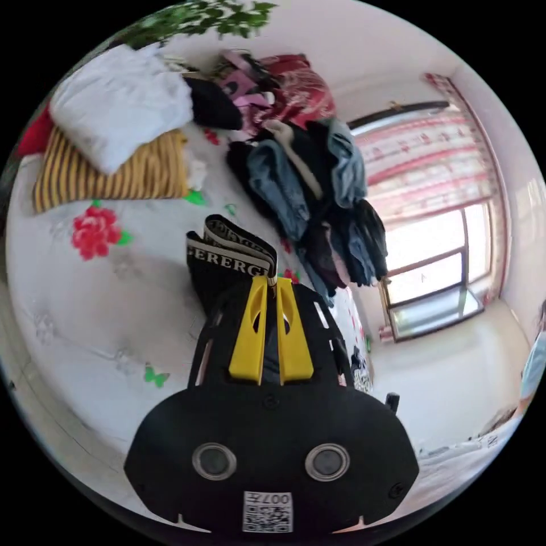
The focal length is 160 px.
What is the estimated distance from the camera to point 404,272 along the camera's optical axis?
1808 mm

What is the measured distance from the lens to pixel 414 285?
5.903 ft

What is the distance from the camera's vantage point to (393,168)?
1198 millimetres

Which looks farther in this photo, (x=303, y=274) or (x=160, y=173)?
(x=303, y=274)

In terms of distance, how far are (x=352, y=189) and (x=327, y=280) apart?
428 mm

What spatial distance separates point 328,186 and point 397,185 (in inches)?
61.16

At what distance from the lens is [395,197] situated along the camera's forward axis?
131.4cm

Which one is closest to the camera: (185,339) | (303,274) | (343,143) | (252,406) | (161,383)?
(252,406)

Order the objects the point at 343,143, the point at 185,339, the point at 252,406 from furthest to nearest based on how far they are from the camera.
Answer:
1. the point at 343,143
2. the point at 185,339
3. the point at 252,406

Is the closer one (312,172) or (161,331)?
(161,331)

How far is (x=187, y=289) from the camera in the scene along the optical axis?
24.0 centimetres

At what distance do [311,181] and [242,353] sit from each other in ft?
1.746

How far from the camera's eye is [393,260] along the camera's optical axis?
1.802 meters

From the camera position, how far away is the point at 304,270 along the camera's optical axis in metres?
0.700

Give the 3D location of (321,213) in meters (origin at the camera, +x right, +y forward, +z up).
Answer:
(0.167, 0.541, 0.232)

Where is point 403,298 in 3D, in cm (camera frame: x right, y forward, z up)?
(194.3, 195.2, -32.1)

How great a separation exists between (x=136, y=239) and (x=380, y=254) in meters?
0.722

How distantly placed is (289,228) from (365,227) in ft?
0.894

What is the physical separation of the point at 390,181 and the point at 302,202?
161.5cm

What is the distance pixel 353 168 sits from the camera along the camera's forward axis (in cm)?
36.6

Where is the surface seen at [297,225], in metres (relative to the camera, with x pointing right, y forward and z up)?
(0.076, 0.532, 0.179)

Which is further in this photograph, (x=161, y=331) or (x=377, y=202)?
(x=377, y=202)

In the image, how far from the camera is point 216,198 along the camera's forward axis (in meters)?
0.350
